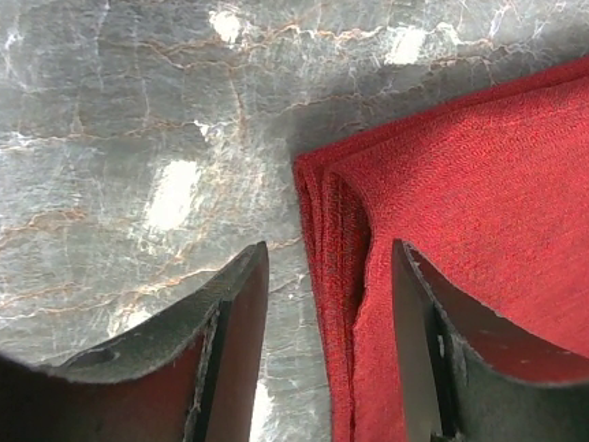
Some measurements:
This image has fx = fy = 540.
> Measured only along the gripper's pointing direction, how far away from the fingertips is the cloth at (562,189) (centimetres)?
Roughly 7.4 centimetres.
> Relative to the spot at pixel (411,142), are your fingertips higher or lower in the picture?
The fingertips are lower in the picture.
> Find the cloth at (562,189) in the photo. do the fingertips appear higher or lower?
The fingertips are lower in the photo.
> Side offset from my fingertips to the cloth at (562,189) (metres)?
Looks like 0.106 metres right.
